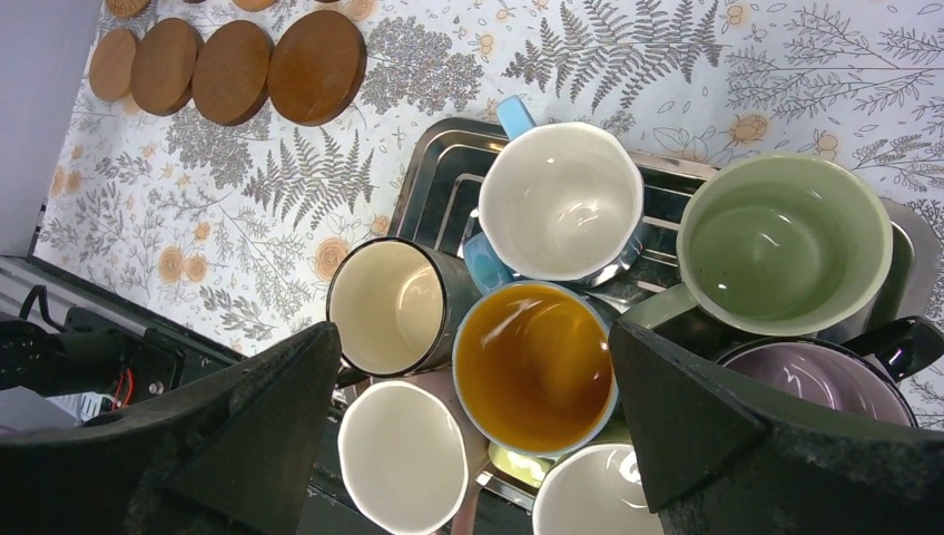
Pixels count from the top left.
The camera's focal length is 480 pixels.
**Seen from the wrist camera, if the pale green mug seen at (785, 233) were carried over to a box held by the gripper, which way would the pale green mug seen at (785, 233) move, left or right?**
left

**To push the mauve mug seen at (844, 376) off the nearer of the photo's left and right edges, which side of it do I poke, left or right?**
left

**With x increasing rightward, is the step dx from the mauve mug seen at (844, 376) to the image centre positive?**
no

